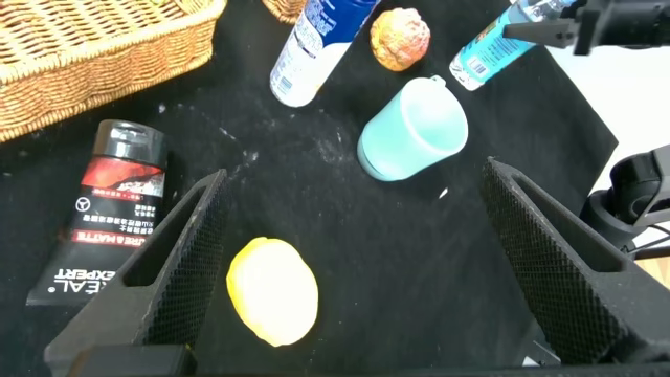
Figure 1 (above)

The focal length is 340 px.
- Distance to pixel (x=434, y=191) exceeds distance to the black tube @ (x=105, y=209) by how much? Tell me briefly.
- 18.6 centimeters behind.
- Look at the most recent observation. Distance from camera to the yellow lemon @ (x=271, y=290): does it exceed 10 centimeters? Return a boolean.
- true
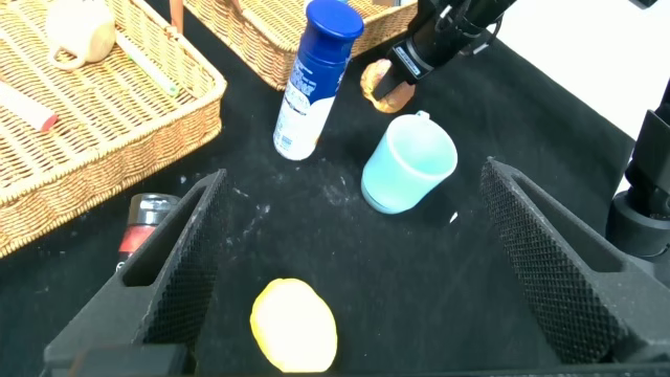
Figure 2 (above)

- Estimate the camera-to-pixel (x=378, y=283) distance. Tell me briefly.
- Around 34.9 centimeters.
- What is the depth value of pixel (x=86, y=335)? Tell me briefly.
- That's 6.7 centimeters.
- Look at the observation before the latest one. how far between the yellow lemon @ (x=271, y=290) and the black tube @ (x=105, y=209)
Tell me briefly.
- ~12.4 centimeters
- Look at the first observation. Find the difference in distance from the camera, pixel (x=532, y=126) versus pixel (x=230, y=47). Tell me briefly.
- About 20.2 centimeters further away.
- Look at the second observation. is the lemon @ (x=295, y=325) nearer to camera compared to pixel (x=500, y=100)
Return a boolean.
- true
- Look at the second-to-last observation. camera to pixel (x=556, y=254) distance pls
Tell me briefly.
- Around 8.8 centimeters.
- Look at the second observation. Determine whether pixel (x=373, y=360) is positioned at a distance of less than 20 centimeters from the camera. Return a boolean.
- false
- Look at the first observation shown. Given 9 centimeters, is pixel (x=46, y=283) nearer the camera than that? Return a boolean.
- false
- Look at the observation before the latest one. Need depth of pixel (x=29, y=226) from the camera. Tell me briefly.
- That's 23.0 centimeters.
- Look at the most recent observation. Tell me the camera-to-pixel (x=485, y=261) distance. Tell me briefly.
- It's about 40.5 centimeters away.
